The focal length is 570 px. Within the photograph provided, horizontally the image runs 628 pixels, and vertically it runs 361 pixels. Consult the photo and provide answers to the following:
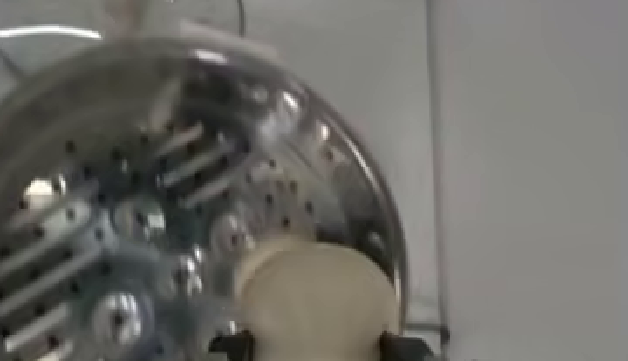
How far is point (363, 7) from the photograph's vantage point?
0.76 m

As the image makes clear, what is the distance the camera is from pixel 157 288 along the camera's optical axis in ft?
1.33

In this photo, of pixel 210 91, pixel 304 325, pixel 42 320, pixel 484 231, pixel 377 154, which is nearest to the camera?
pixel 304 325

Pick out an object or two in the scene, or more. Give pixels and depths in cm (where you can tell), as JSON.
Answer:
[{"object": "held baozi", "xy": [318, 316], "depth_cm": 22.7}, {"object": "perforated tray", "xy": [100, 290]}]

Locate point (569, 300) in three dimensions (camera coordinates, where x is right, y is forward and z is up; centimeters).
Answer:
(21.4, 48.2, -10.1)

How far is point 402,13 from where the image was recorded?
0.78 meters

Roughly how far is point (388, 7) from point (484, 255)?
1.178 feet

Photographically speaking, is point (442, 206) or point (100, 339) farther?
point (442, 206)

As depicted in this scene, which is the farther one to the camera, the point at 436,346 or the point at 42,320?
the point at 436,346

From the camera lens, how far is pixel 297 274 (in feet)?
0.77

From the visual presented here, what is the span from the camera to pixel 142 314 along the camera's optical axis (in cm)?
39.5

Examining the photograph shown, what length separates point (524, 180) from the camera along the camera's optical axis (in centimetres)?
57.2

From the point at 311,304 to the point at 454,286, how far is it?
17.63 inches

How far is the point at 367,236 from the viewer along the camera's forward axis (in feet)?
1.33

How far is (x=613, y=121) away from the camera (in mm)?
484

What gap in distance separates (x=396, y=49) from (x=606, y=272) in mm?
404

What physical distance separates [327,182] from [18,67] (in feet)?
1.18

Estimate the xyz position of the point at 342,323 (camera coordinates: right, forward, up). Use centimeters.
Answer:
(1.1, 22.7, -5.8)
